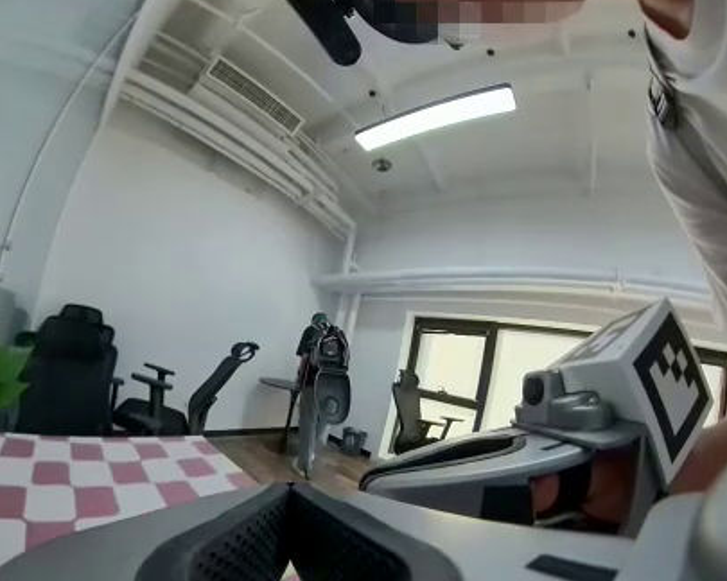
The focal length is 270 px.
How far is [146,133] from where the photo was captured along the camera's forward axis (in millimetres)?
1793

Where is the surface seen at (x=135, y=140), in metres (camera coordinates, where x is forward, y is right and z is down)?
(1.710, -1.801, -1.426)

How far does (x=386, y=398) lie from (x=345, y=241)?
2.078 metres

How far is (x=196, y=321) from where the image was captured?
2.102 meters

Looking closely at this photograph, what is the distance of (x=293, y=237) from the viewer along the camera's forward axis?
3.225m

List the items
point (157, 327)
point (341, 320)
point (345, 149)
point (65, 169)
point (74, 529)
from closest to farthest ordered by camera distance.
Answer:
point (74, 529)
point (65, 169)
point (157, 327)
point (345, 149)
point (341, 320)

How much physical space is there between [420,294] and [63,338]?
320.1 cm

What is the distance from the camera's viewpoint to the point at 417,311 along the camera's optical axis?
325.2cm

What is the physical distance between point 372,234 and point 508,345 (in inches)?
82.25

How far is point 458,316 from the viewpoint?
3.043 m

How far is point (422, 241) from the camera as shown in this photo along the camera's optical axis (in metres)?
3.268

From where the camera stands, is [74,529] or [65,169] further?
[65,169]

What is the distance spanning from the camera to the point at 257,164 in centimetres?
239.2

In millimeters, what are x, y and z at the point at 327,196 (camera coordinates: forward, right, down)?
(3019, -365, -1058)

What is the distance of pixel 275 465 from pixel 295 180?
9.189 feet

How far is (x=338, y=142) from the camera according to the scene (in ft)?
8.929

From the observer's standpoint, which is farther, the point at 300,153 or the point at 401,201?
the point at 401,201

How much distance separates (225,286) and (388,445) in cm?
252.3

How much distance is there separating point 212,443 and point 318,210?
276.8cm

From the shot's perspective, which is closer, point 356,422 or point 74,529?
point 74,529

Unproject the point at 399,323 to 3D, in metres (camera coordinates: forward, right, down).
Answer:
(3.311, 0.437, 0.390)

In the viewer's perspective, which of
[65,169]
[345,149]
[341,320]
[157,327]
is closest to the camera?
[65,169]

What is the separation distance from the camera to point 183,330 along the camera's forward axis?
1.989m
